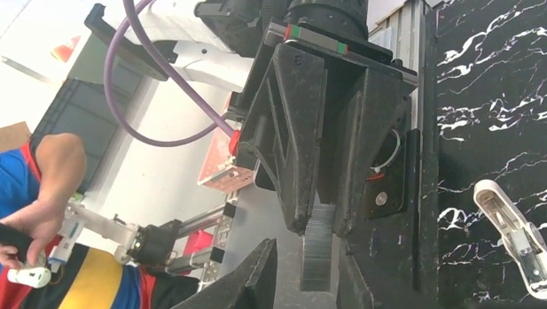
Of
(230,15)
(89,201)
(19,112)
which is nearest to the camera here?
(230,15)

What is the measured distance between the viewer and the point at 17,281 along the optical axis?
893mm

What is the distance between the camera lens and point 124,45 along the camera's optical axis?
0.451 m

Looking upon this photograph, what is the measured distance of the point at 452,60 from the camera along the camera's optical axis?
0.532 metres

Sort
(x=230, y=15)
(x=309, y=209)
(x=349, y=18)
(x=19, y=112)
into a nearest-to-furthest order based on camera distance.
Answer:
(x=309, y=209) → (x=349, y=18) → (x=230, y=15) → (x=19, y=112)

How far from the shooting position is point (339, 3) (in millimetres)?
221

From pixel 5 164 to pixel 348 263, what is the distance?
116.1 centimetres

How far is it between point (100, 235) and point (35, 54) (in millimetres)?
1869

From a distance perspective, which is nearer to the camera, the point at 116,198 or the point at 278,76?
the point at 278,76

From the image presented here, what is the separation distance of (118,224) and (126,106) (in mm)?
1464

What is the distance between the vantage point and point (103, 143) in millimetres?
2245

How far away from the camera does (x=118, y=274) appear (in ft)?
3.262

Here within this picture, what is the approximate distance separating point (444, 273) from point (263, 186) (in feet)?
0.782

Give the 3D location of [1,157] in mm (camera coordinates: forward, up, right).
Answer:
(1077, -9, -709)

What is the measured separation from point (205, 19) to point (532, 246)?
34.4 centimetres

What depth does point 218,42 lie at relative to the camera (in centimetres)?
34.7

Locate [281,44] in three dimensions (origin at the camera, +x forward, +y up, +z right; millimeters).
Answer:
(168, 47, 4)

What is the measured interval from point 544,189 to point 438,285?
146mm

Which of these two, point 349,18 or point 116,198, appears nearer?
point 349,18

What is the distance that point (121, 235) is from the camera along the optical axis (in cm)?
105.2

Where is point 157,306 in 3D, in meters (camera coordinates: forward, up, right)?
(0.976, -0.383, -0.289)

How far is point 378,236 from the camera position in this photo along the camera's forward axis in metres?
0.498

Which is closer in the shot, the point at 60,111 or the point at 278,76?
the point at 278,76
